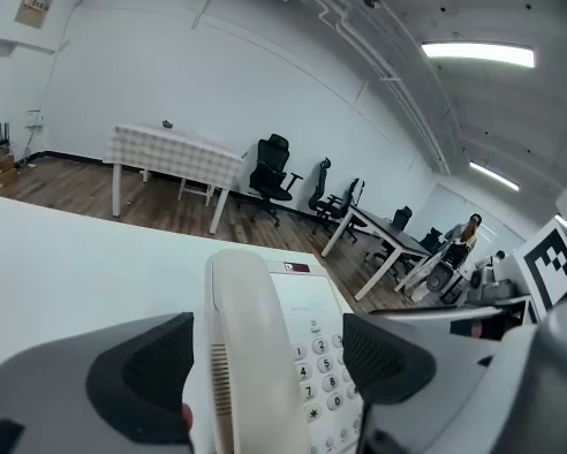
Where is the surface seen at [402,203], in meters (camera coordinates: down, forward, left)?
(-0.643, 4.204, -3.192)

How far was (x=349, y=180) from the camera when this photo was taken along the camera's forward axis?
322.1 centimetres

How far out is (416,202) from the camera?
445.5 cm

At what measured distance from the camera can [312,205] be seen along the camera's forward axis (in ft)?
9.308

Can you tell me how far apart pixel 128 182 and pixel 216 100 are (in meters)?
1.479

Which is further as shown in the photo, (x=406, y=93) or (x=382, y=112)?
(x=382, y=112)

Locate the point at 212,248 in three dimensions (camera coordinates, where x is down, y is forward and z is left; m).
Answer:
(0.035, 0.271, 0.117)

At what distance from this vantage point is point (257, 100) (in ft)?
6.608

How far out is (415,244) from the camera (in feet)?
6.060

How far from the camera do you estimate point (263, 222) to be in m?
2.293

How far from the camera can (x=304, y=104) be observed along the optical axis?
224.5 cm

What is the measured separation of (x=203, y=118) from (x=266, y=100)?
870 mm

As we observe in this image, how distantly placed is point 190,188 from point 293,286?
2.360 metres

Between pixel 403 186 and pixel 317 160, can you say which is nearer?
pixel 317 160

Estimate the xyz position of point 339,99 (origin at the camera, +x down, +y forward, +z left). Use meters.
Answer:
(-2.007, 2.367, -0.906)

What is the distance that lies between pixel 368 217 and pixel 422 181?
13.009 ft

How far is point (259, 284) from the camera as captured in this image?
136 millimetres

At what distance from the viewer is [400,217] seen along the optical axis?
9.112 feet

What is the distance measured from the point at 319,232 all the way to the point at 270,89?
229.0cm

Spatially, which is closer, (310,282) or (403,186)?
(310,282)

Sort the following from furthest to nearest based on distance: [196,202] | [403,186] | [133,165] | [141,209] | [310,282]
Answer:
[403,186], [196,202], [141,209], [133,165], [310,282]

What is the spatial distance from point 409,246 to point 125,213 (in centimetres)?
268.3

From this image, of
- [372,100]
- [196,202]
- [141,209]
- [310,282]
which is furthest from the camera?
[372,100]
